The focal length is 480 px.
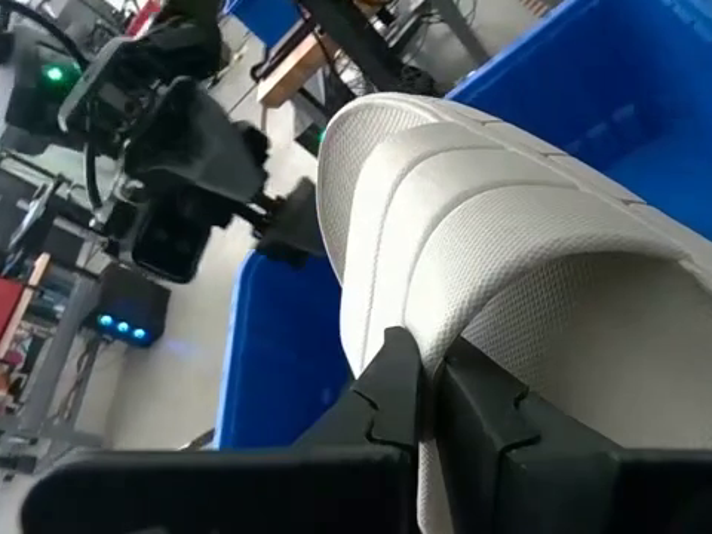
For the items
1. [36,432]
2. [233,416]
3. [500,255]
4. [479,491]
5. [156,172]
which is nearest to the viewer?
[479,491]

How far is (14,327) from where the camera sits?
3.111m

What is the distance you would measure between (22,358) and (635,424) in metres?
4.019

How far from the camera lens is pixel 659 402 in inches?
4.78

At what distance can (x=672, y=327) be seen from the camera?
0.392ft

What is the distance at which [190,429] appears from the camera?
2.710 meters

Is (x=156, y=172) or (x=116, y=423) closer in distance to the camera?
(x=156, y=172)

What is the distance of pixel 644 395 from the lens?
0.123m

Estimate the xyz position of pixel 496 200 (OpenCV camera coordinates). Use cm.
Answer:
(3.3, -1.5, 11.0)

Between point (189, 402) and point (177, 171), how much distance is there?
2.840 meters

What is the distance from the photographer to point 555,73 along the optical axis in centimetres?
43.2

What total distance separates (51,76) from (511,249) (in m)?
0.316

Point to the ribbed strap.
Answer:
(416, 163)

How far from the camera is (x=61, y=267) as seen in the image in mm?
3576

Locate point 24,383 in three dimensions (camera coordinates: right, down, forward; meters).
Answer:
(-2.185, 0.771, 3.295)

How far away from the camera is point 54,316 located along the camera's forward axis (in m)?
3.556

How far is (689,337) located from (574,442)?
0.084 meters
